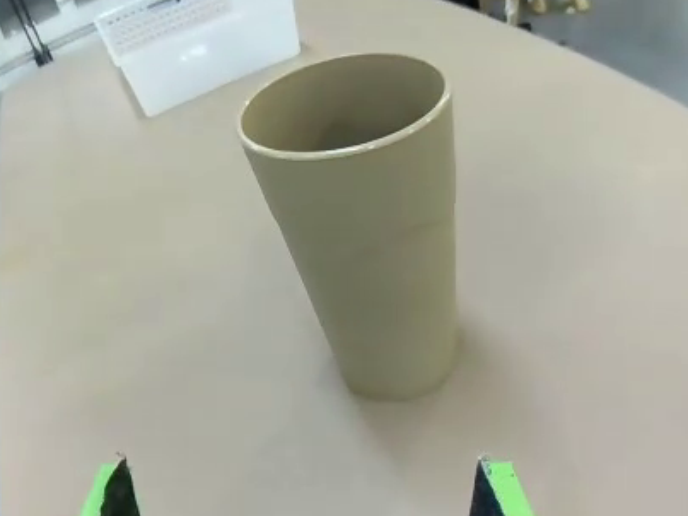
breadth of the cup seen at (388, 284) (cm): 6.9
Distance (the cup seen at (388, 284), the basket seen at (214, 28)) (cm): 47.0
depth reading for the basket (cm): 60.8
